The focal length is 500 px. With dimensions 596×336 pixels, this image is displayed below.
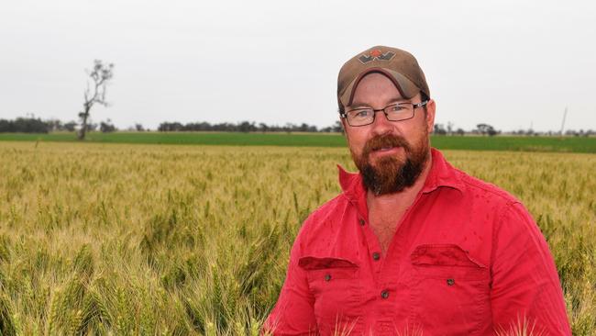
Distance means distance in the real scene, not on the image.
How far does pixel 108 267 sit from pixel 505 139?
60.6m

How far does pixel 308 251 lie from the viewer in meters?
1.93

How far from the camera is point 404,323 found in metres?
1.60

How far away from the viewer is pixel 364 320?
169cm

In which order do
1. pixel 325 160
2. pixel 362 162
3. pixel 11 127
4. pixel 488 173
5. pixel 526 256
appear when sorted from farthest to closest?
pixel 11 127, pixel 325 160, pixel 488 173, pixel 362 162, pixel 526 256

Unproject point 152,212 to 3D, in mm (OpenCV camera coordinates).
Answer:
(-1037, 317, 3572)

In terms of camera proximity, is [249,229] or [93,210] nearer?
[249,229]

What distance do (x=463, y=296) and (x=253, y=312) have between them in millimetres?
899

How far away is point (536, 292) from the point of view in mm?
1488

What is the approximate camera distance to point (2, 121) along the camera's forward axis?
251 feet

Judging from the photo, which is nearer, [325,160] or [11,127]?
[325,160]

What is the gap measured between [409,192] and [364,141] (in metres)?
0.26

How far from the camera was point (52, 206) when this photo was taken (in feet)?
12.6

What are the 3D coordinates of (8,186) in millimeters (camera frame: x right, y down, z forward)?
(-3344, 217, 5785)

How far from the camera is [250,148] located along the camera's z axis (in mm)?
30594

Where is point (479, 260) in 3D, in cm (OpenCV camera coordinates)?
(58, 30, 160)

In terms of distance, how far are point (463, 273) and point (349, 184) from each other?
58 cm

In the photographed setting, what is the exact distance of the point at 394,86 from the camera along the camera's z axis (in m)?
1.78

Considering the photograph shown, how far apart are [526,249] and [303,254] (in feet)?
2.64

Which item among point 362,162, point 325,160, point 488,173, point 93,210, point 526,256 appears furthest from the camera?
point 325,160

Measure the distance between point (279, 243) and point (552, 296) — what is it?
63.8 inches

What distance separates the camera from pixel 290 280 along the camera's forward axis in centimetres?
195
